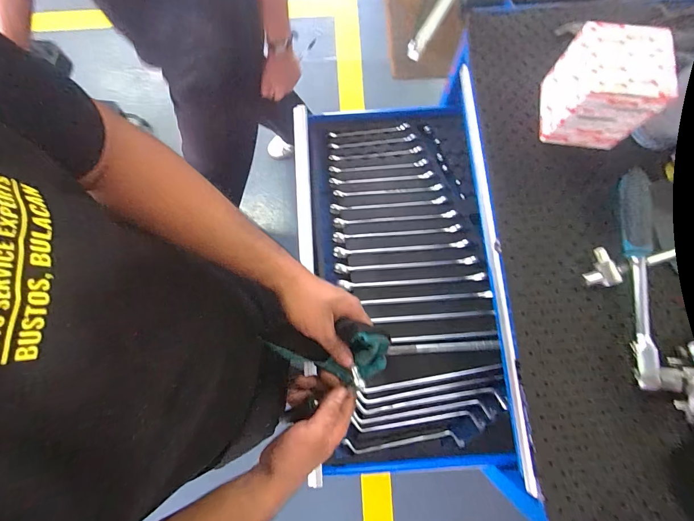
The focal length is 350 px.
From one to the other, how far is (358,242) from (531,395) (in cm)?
33.1

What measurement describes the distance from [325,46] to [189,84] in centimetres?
121.8

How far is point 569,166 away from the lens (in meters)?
0.451

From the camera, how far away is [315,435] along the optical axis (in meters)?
0.356

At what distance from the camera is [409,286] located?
57.1 centimetres

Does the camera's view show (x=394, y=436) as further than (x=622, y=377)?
Yes

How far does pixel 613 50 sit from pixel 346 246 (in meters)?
0.414

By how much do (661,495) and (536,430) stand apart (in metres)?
0.142

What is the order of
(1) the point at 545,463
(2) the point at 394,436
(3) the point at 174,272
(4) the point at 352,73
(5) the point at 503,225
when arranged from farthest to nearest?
(4) the point at 352,73 → (3) the point at 174,272 → (2) the point at 394,436 → (5) the point at 503,225 → (1) the point at 545,463

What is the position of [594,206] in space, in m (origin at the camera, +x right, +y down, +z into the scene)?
(0.311, -0.068, 0.437)

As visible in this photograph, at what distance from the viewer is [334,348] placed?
39.2 cm

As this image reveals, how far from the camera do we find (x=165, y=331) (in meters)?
0.559

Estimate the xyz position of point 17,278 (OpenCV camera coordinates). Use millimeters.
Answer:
(-155, 8, 163)

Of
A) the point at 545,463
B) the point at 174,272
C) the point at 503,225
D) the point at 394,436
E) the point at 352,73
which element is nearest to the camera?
the point at 545,463

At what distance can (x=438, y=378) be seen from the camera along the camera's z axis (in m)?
0.540

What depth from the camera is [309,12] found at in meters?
1.705

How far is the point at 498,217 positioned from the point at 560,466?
286 mm

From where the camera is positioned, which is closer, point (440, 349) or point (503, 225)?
point (503, 225)

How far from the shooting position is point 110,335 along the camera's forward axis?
530 mm

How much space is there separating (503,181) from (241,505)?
1.539 ft

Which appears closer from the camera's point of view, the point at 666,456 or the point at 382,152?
the point at 666,456

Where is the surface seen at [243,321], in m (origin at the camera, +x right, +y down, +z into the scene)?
(-0.177, 0.104, 0.594)

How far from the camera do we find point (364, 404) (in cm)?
53.2
